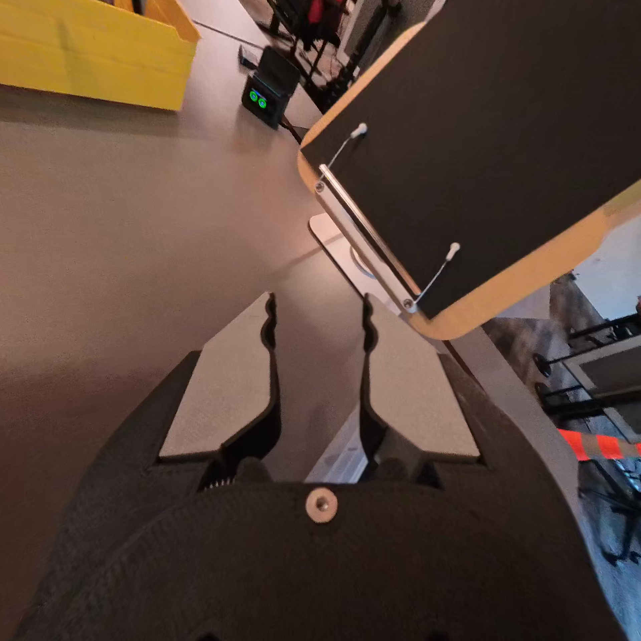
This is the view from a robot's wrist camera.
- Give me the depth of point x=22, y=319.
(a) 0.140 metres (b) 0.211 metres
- b
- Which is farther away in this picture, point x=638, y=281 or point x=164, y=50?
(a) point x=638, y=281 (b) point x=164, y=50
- a
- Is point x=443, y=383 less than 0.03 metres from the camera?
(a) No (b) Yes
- a
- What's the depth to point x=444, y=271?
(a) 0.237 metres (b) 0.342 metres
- b
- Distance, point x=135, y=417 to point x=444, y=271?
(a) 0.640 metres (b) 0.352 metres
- b
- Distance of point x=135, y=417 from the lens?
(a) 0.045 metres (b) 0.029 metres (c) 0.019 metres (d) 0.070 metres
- d
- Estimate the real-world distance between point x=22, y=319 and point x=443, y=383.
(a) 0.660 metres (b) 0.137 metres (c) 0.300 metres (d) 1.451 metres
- c
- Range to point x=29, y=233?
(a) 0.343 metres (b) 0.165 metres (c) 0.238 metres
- c
